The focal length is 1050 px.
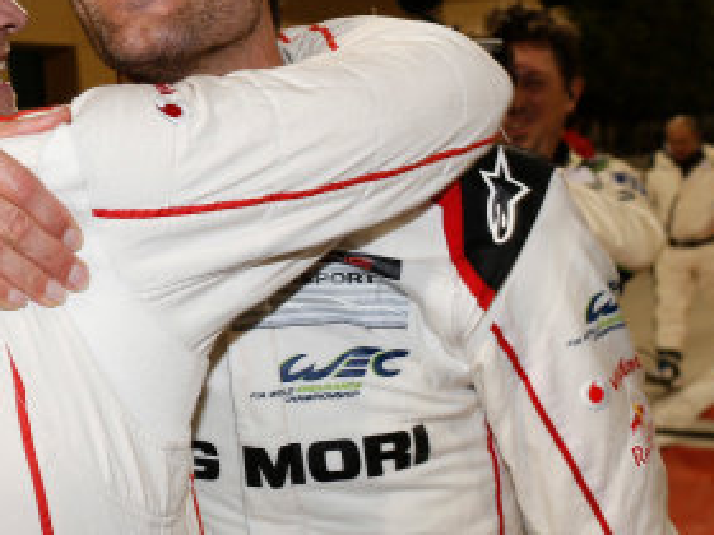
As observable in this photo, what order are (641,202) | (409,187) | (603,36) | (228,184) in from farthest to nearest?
(603,36) → (641,202) → (409,187) → (228,184)

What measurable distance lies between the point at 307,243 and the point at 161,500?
0.34 meters

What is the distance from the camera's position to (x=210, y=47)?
1887 mm

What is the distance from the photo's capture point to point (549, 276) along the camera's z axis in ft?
5.77

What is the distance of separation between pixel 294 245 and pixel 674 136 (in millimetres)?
8350

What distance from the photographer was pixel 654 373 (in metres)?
8.69

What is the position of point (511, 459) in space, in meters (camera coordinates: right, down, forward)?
(0.25, 0.32, 1.80)

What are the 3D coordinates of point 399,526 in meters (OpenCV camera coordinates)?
(0.07, 0.42, 1.76)

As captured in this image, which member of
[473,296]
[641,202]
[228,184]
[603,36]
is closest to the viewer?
[228,184]

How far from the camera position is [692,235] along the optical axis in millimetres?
8949

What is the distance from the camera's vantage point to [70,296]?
114 centimetres

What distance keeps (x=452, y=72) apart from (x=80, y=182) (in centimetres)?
60

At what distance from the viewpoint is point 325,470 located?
5.75 feet

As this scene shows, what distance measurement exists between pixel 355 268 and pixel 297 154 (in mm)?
598

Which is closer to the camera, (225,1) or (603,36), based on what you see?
(225,1)

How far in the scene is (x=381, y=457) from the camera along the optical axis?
1760 millimetres

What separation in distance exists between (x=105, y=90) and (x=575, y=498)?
101cm

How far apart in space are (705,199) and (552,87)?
505 centimetres

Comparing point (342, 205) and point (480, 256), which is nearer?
point (342, 205)

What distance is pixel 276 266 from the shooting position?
50.7 inches

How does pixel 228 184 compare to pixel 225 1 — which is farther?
pixel 225 1

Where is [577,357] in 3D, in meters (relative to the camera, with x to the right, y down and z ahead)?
(0.36, 0.14, 1.74)

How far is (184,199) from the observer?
1120 mm
